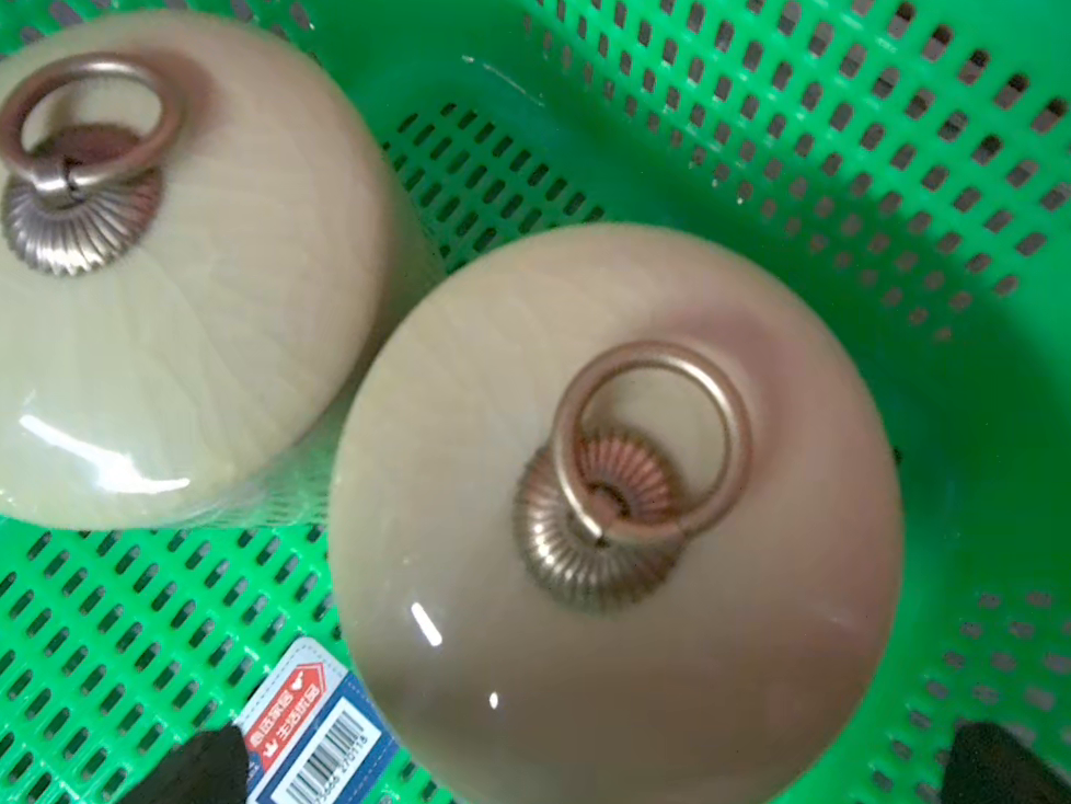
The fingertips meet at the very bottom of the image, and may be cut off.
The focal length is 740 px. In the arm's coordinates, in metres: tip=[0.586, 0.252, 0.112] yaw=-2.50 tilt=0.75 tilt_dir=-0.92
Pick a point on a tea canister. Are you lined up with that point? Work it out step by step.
Tea canister: pixel (613, 530)
Where the gripper would land if it went straight down: (586, 777)
Error right in the picture ≈ 0.002 m
Error up in the picture ≈ 0.028 m
Picture right, in the arm's axes = (cos(yaw), sin(yaw)) = (cos(-2.50), sin(-2.50)) = (-0.801, -0.598)
Picture up, in the arm's axes = (-sin(yaw), cos(yaw)) = (0.598, -0.801)
Move = error right × picture right + error up × picture up = 0.002 × (-0.801, -0.598) + 0.028 × (0.598, -0.801) = (0.015, -0.024) m
Goal = tip + move = (0.586, 0.252) + (0.015, -0.024) = (0.601, 0.228) m
Length of the move = √(0.015² + (-0.024)²) = 0.028 m
Lined up (within 0.02 m)? 0.028 ≥ 0.02, so no
